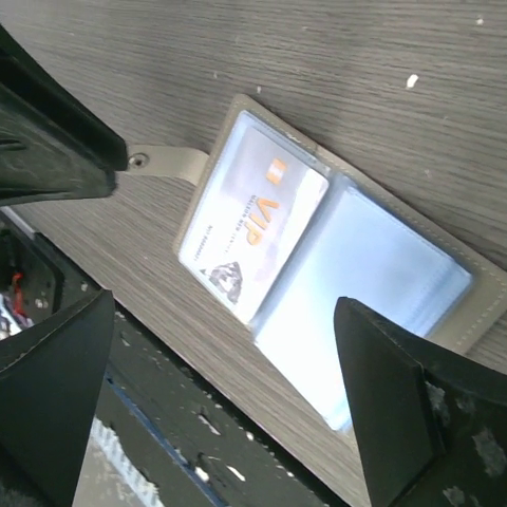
**What's the depth of the pale credit card seen at (264, 190) in this frame?**
Roughly 22 cm.

**Does the hand's line of travel pass the pale credit card seen at (264, 190) at a distance of 1.5 cm or less? (Y/N)**
N

